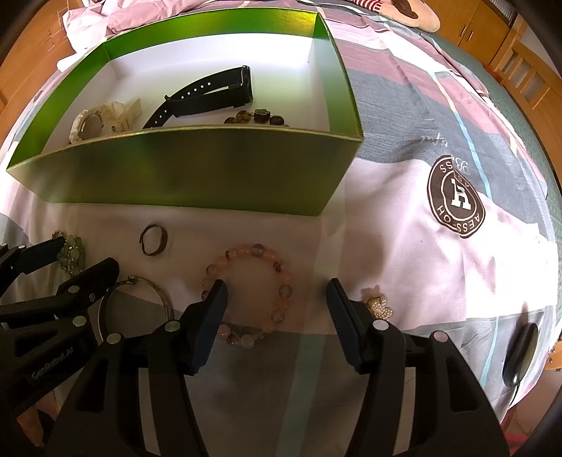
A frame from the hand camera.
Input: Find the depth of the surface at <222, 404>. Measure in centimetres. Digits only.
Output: 9.4
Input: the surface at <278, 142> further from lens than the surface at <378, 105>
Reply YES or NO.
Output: NO
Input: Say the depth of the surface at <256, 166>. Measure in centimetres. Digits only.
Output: 8.8
